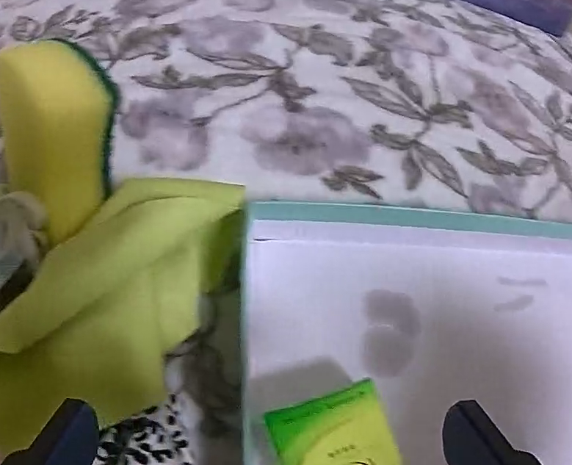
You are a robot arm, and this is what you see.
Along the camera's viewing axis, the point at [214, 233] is 7.6 inches out.
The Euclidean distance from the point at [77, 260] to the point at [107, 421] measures 2.2 inches.
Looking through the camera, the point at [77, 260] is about 5.7 inches away.
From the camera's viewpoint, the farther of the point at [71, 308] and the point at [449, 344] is the point at [449, 344].
